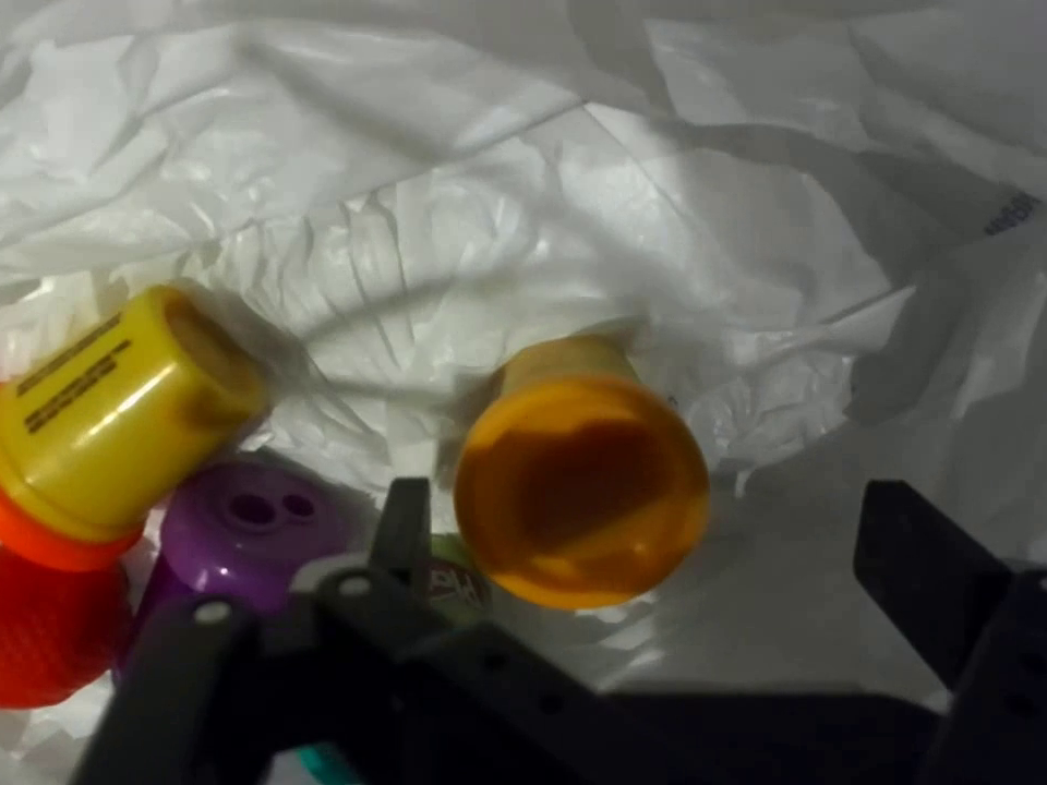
How wide is the orange-lidded jar at [580, 491], for grasping purposes? Use a full sentence.
From the image, the width of the orange-lidded jar at [580, 491] is estimated at 5.1 cm.
Please give distance of the yellow jar at [111, 414] from the orange-lidded jar at [580, 491]. Use a full sentence.
The distance of the yellow jar at [111, 414] from the orange-lidded jar at [580, 491] is about 10.0 cm.
